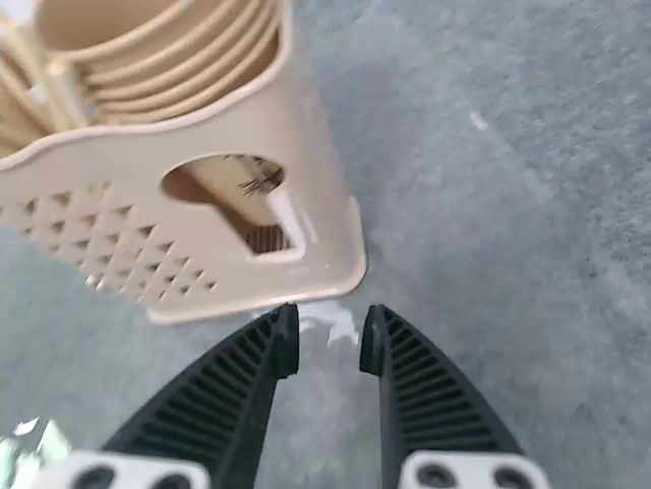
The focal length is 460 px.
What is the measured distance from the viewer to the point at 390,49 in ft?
1.232

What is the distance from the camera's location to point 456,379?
0.328 feet

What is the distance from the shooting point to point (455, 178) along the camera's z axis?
0.300 metres

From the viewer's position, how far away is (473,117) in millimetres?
320

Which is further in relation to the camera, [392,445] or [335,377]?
[335,377]

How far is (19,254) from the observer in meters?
0.371

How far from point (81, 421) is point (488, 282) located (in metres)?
0.258

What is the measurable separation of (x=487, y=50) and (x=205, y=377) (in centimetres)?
33.6

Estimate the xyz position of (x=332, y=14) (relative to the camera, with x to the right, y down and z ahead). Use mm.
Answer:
(-2, -208, 416)

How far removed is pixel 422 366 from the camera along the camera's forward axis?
0.107m

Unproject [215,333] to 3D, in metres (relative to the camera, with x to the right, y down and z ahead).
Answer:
(-0.074, 0.055, 0.286)

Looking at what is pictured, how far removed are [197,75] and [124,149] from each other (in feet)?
0.129

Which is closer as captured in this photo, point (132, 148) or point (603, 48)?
point (132, 148)

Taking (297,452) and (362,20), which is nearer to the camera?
(297,452)

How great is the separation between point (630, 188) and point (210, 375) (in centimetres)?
26.4

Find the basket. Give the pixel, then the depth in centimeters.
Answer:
[235,256], 22.4 centimeters

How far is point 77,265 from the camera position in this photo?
0.224 m

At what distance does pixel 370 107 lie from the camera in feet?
1.149
